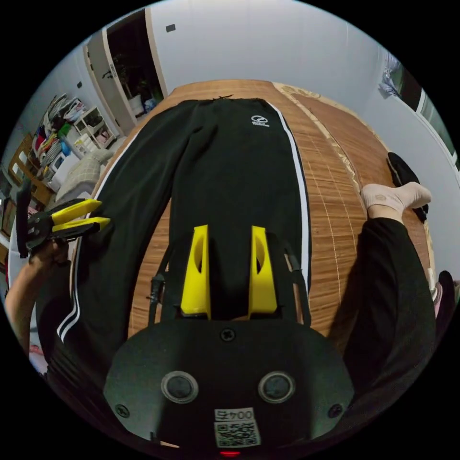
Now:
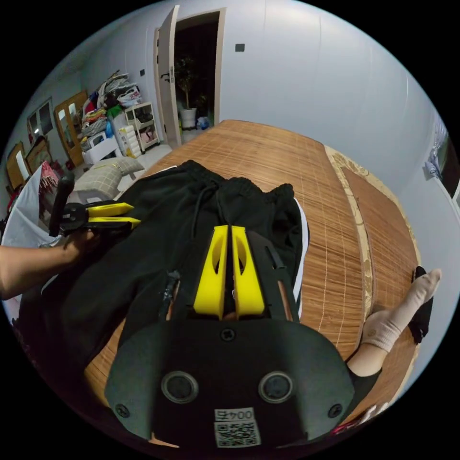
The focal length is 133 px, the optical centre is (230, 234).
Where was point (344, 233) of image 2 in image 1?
[302, 124]
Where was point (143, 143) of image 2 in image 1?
[101, 144]
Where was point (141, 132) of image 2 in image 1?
[96, 136]
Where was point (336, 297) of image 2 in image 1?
[312, 154]
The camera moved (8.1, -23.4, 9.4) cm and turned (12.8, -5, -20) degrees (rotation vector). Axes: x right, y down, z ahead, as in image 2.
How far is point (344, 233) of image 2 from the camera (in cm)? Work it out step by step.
In image 1: (302, 124)
Lens distortion: too large to triangulate
Estimated depth ≈ 36.7 cm
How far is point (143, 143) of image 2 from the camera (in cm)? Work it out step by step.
In image 1: (101, 144)
Lens distortion: too large to triangulate
Estimated depth ≈ 192.0 cm
